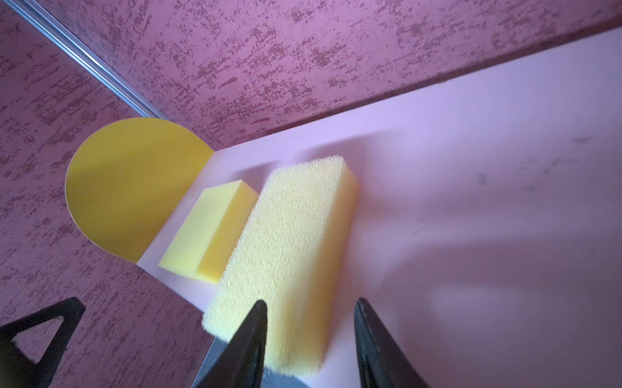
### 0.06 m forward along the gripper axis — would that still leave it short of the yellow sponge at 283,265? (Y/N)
N

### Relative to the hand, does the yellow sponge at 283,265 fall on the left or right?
It's left for the yellow sponge at 283,265.

